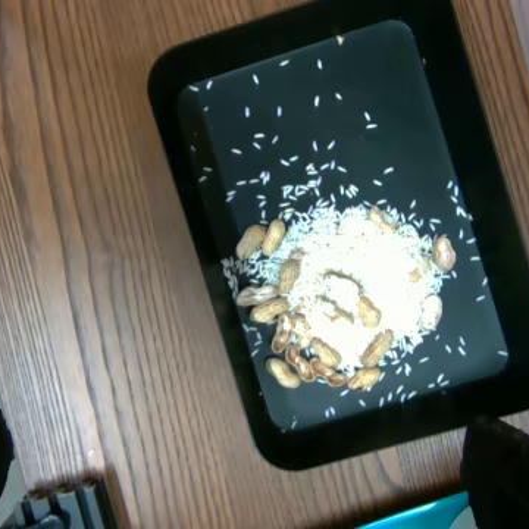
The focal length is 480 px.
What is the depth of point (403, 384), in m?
0.32
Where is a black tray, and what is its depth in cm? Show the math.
Pixel: (418, 96)
Endpoints: (203, 270), (502, 181)
Apparent size = √((502 − 203)² + (270 − 181)²) = 312 px
Physical size ≈ 19.1 cm
Depth = focal length × physical size / apparent size = 480 × 19.1 / 312 = 29.4 cm
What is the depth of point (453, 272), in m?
0.32
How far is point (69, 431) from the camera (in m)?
0.34
